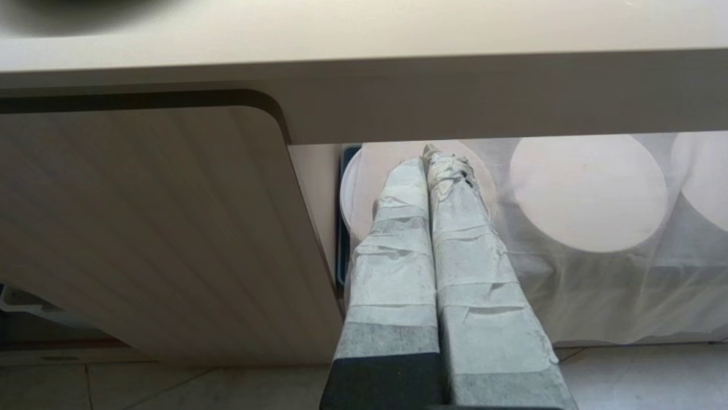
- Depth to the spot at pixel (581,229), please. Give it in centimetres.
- 68.2 centimetres
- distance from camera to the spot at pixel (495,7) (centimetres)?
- 31.8 centimetres
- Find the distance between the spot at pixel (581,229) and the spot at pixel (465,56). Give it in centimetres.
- 48.1 centimetres
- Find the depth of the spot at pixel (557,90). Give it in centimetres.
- 33.3 centimetres
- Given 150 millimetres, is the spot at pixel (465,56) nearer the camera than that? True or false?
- false
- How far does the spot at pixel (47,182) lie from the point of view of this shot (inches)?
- 16.7 inches
